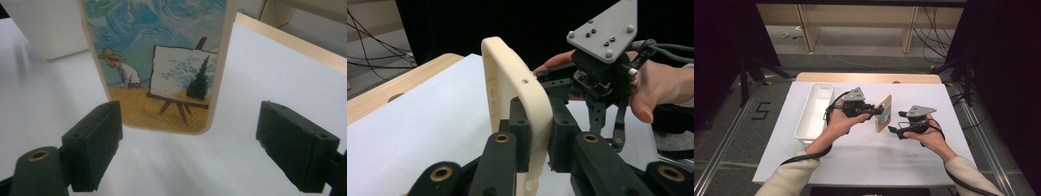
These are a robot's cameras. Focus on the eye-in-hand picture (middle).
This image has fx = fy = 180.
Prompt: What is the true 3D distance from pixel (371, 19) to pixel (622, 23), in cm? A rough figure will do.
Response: 175 cm

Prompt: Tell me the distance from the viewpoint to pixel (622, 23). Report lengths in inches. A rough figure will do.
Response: 6 in

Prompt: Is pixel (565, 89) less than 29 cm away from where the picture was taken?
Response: yes

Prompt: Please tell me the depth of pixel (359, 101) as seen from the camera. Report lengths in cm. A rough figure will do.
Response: 37 cm

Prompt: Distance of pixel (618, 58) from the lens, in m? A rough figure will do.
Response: 0.16 m

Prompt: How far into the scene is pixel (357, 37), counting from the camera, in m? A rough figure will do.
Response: 1.28 m

